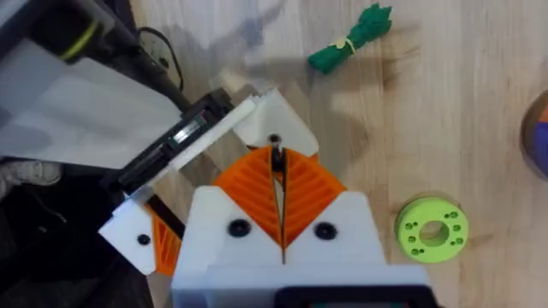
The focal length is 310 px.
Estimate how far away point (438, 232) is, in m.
0.421
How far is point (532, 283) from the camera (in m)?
0.436
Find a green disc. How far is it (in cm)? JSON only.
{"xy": [431, 249], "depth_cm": 40.8}
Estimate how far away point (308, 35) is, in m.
0.369
